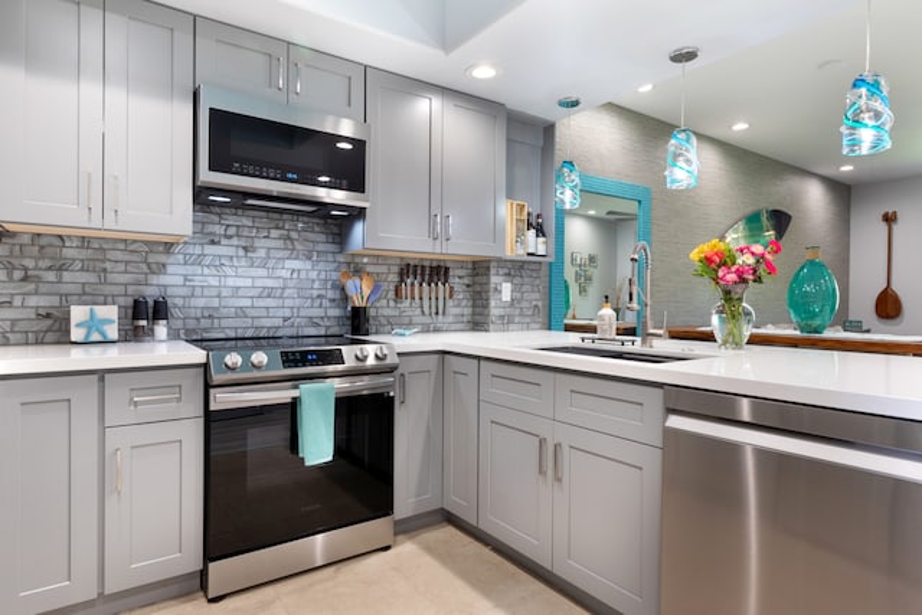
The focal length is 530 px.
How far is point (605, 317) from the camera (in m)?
2.471
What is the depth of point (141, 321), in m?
2.287
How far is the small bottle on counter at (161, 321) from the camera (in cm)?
233.0
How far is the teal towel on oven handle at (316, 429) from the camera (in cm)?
210.0
